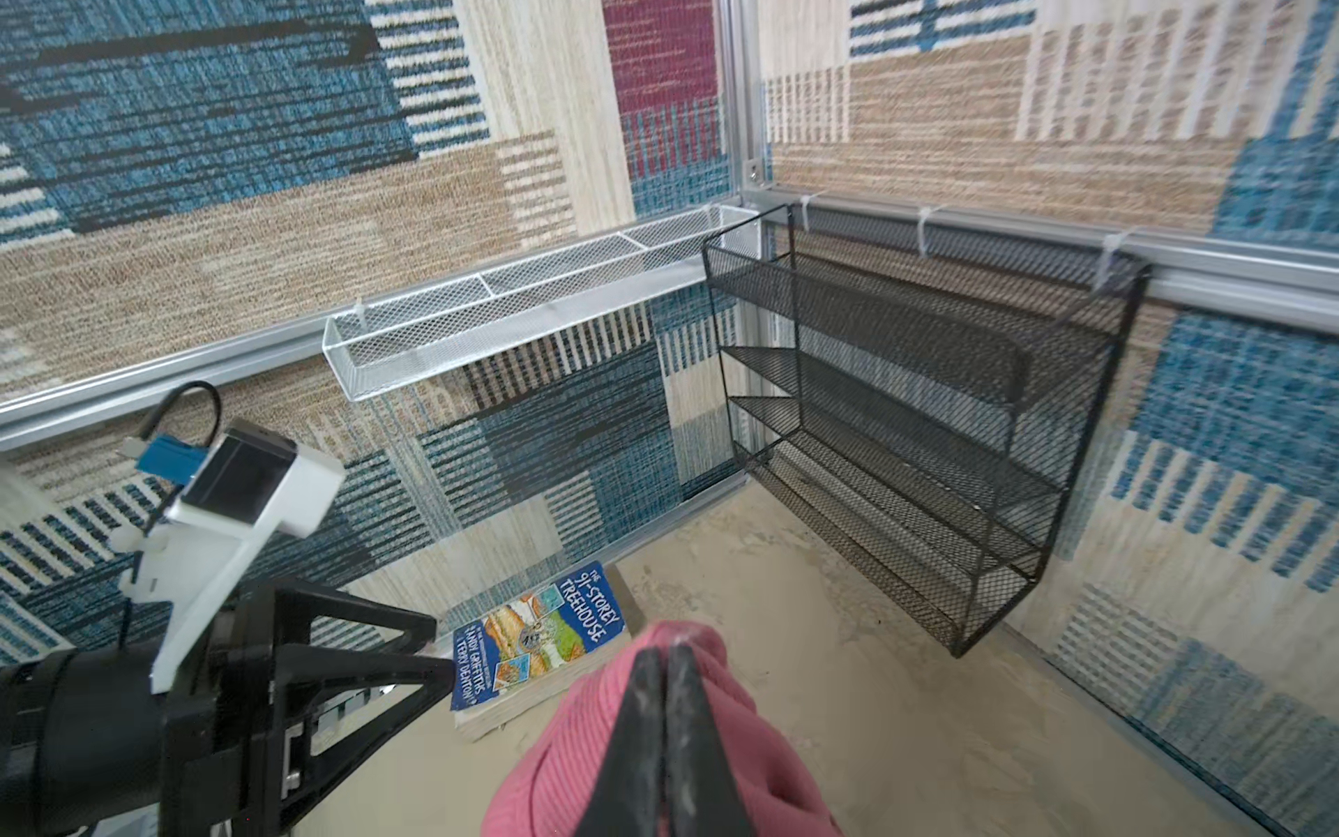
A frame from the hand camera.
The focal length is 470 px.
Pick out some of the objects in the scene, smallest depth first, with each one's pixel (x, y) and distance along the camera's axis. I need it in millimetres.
1. white wire basket: [381, 347]; 440 mm
2. blue paperback book: [522, 640]; 556 mm

